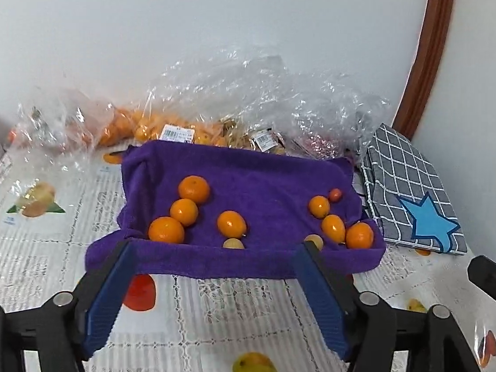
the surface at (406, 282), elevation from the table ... 0 mm
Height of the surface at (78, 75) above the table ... 95 mm
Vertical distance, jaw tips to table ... 151 mm
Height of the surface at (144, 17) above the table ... 216 mm
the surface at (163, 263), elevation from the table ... 16 mm
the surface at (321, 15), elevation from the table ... 289 mm
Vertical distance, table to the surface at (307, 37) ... 229 mm
